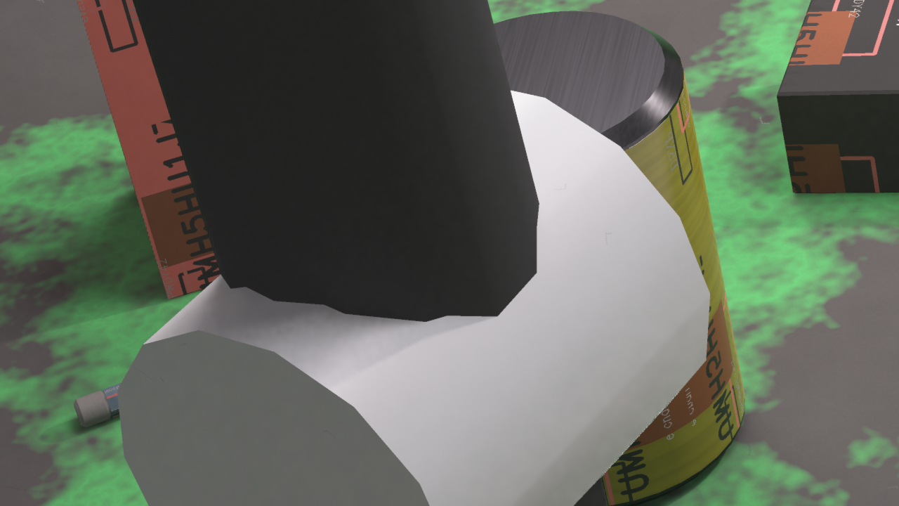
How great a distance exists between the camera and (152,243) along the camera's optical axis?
93.9 centimetres

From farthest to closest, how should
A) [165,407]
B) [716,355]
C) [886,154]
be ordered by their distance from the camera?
[886,154] → [716,355] → [165,407]

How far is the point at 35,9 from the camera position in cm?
111.7

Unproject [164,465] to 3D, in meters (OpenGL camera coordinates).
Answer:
(-0.056, -0.042, -0.640)

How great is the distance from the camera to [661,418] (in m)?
0.813

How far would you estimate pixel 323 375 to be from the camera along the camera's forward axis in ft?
1.951

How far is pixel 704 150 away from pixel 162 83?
14.96 inches

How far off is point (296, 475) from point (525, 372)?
48 millimetres

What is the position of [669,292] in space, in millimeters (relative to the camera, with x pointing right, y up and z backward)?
(44, -8, -645)

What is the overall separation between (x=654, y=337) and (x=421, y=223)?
0.067 m

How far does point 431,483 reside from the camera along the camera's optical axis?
59.5 cm

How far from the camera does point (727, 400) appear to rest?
830 millimetres

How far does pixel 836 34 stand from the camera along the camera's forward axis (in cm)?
93.2

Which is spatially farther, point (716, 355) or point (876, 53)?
point (876, 53)

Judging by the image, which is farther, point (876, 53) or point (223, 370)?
point (876, 53)

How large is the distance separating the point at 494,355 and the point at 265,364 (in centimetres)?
4.4

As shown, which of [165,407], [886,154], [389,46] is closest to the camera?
[389,46]

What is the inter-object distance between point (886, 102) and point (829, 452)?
0.395 ft

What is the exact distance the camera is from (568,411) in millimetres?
623

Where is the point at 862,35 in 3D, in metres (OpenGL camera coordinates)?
(0.118, 0.062, -0.928)

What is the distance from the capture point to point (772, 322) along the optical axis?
88.2 centimetres
